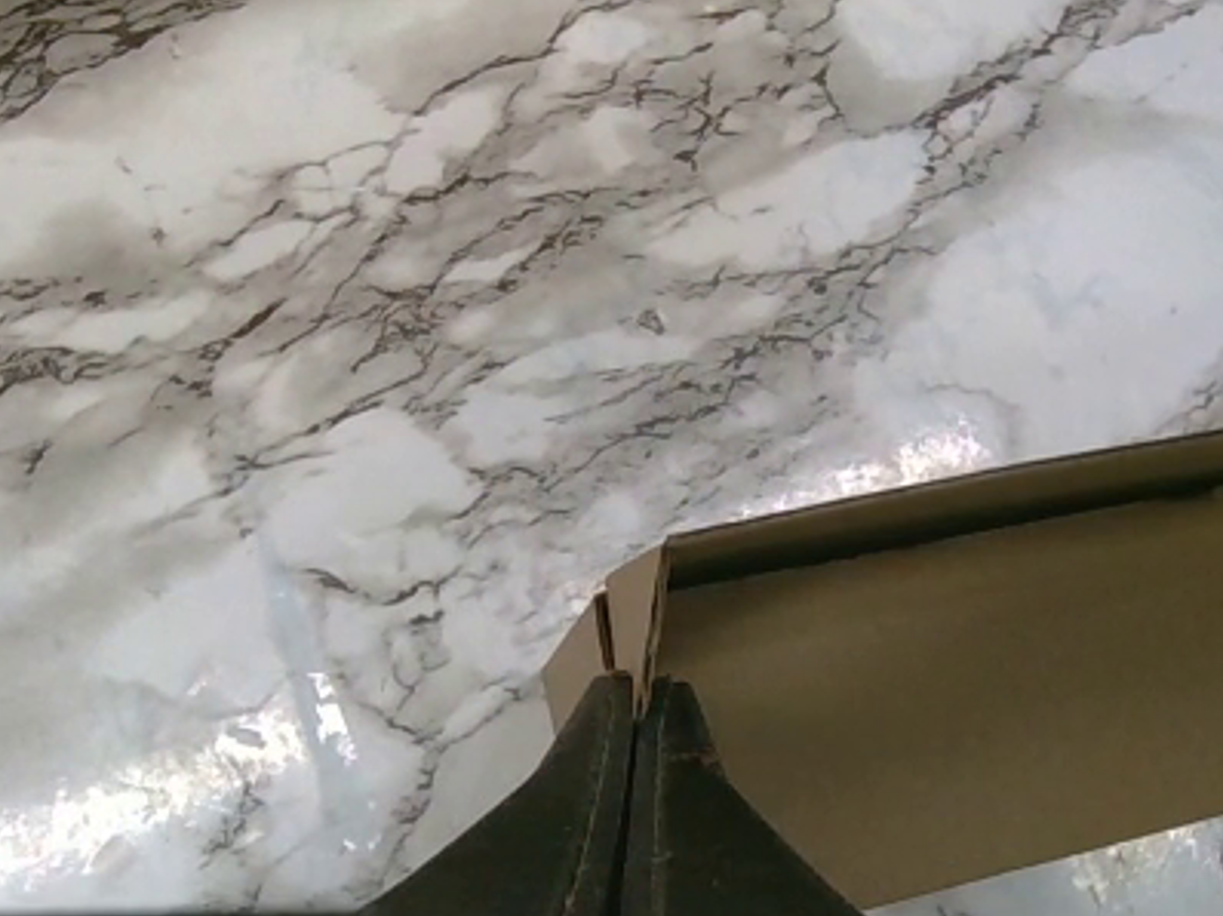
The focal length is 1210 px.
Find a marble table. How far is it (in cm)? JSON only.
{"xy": [170, 275], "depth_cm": 25.5}
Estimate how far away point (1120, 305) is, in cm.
29.9
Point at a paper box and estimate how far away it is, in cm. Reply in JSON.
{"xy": [1153, 637], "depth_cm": 18.2}
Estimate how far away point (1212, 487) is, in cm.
18.8
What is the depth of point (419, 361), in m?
0.262
